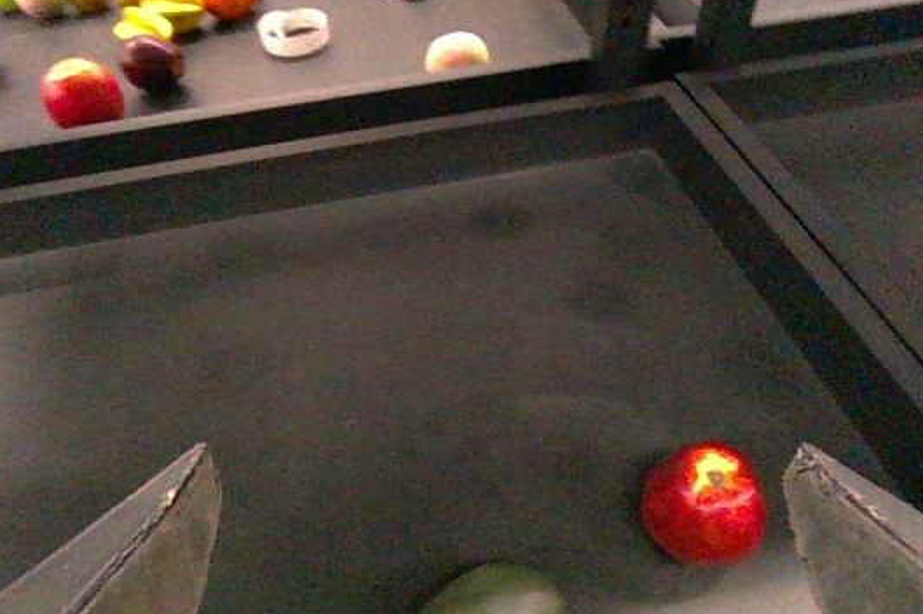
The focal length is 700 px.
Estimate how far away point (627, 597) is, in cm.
44.9
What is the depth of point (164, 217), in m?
0.72
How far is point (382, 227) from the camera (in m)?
0.71
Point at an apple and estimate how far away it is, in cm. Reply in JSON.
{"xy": [705, 503], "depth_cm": 43.6}
